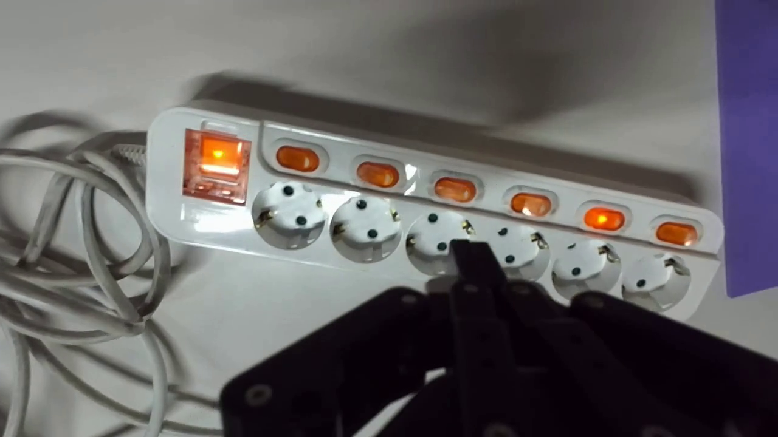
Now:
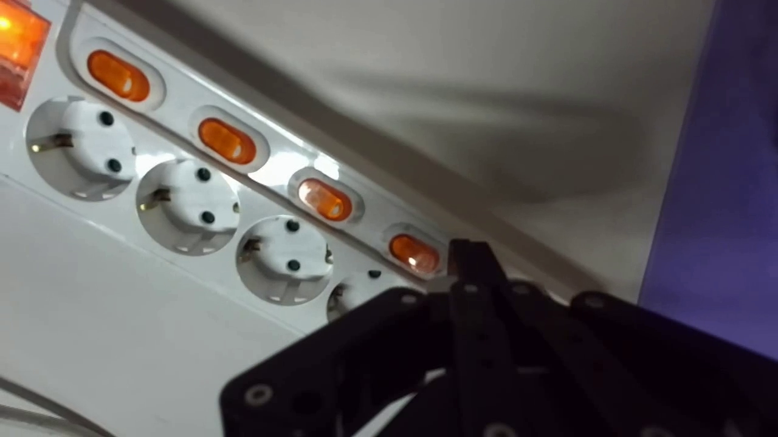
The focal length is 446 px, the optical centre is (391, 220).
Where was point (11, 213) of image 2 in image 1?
[244, 288]
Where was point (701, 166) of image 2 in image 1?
[742, 91]
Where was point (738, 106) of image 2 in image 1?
[759, 36]
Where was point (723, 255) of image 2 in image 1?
out of view
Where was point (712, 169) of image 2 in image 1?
[753, 90]
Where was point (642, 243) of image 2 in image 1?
[712, 164]
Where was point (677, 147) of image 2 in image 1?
[718, 83]
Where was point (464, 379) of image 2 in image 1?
on the gripper
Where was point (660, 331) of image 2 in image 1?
on the gripper
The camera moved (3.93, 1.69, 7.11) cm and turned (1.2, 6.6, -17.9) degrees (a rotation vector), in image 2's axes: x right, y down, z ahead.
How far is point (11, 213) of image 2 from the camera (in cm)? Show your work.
Same point in image 1: (244, 288)
Lens distortion: small
Without the rotation = (244, 288) rotated by (-1.2, -6.6, 17.9) degrees = (169, 242)
Shift in x = 169 - 11 = 158 px
Pixels from centre = 169 - 391 = -222 px
Depth = (focal length · move right - pixels from centre · move ahead) / shift = (446 · 3.93 - (-222) · 7.11) / 158 = (1752.78 - (-1578.42)) / 158 = 3331.2 / 158 = 21.1 cm
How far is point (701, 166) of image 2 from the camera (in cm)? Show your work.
Same point in image 1: (742, 91)
Lens distortion: small
Without the rotation = (742, 91) rotated by (-1.2, -6.6, 17.9) degrees = (684, 208)
Shift in y = 208 - 166 = 42 px
Pixels from centre = 208 - 220 = -12 px
Depth = (focal length · move down - pixels from centre · move ahead) / shift = (446 · 1.69 - (-12) · 7.11) / 42 = (753.74 - (-85.32)) / 42 = 839.06 / 42 = 20.0 cm
